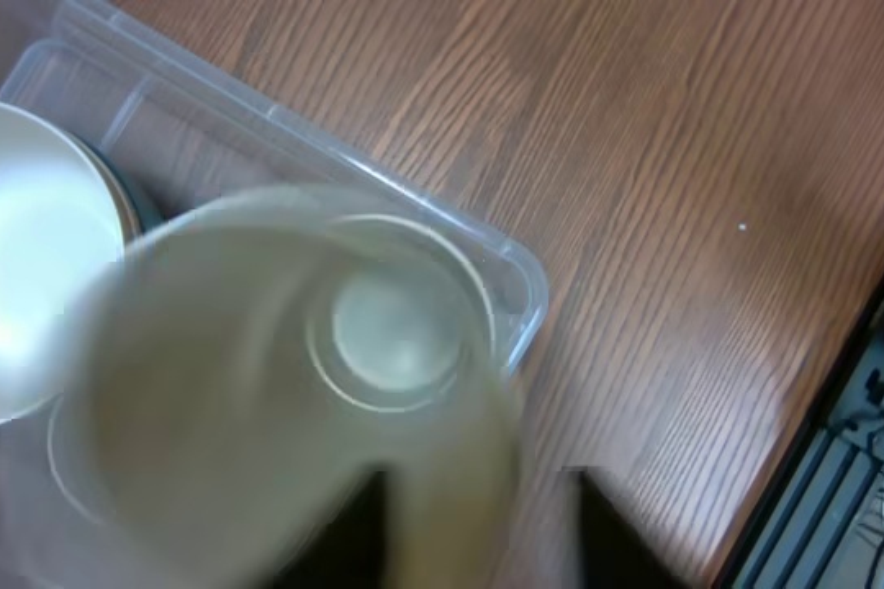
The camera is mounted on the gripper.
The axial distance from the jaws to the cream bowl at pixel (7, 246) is 23cm.
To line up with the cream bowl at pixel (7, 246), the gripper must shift left.
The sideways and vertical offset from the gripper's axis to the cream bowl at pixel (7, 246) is 29cm left and 4cm down.
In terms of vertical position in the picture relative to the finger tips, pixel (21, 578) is further down.
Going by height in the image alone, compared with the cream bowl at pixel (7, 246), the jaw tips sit lower.
